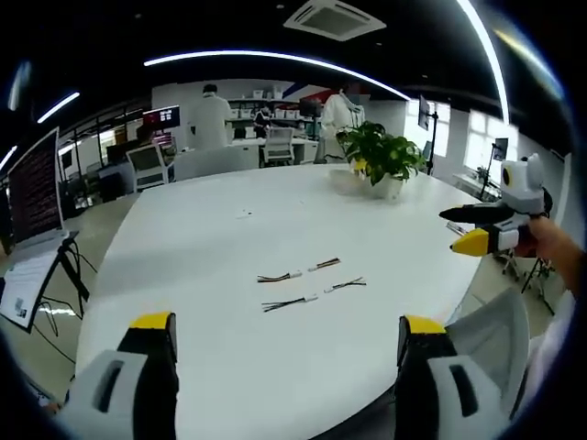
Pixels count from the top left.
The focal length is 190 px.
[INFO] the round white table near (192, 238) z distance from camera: 0.479 m
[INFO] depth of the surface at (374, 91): 5.199 m
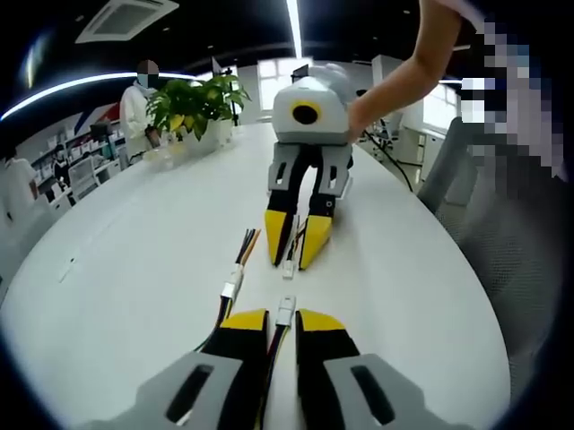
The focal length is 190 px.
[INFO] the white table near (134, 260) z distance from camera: 0.173 m
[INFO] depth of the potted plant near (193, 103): 0.470 m
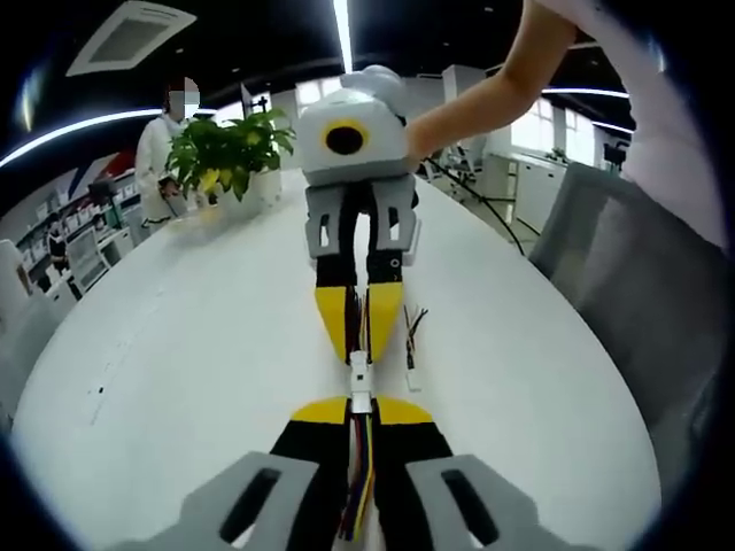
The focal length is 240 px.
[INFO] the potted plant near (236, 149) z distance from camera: 0.459 m
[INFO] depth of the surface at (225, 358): 0.198 m
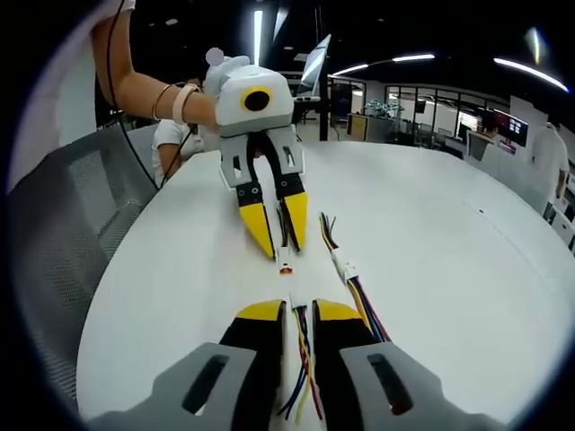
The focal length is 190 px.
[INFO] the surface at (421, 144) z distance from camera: 4.078 m
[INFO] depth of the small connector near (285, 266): 0.152 m
